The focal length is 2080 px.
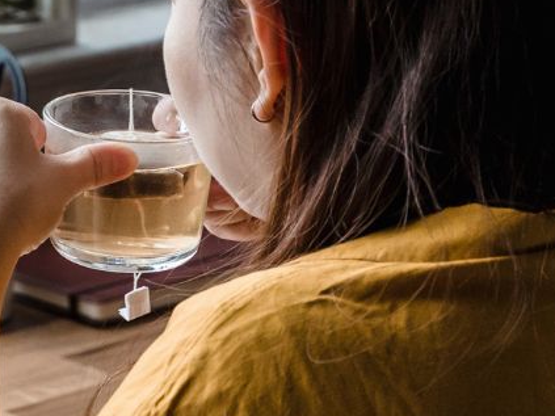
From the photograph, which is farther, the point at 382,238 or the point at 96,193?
the point at 96,193

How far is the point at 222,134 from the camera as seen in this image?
90 centimetres

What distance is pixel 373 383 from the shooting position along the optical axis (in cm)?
80

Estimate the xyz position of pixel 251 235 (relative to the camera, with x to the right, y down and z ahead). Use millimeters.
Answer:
(-14, 14, 1081)

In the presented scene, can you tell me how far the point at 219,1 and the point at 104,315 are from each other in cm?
73

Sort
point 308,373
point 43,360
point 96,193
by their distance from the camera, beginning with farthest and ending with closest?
point 43,360, point 96,193, point 308,373

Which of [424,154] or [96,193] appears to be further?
[96,193]

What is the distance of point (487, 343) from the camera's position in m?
0.81

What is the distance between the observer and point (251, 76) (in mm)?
872

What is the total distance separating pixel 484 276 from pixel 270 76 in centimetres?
12

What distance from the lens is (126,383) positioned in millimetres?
845

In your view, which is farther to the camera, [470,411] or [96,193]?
[96,193]

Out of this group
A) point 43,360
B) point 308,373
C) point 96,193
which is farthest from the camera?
point 43,360

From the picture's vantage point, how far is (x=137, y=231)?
108cm

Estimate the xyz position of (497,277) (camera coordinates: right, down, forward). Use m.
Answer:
(0.09, 0.03, 0.82)

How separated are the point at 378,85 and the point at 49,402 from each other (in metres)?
0.60

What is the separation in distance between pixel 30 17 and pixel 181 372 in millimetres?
1090

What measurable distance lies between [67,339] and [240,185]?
2.11 feet

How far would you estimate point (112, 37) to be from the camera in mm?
1906

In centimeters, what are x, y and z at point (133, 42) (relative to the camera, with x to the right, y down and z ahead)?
(-13, -15, 189)

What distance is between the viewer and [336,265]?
0.83 m

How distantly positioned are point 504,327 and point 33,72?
103 cm

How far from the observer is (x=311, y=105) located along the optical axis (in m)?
0.85
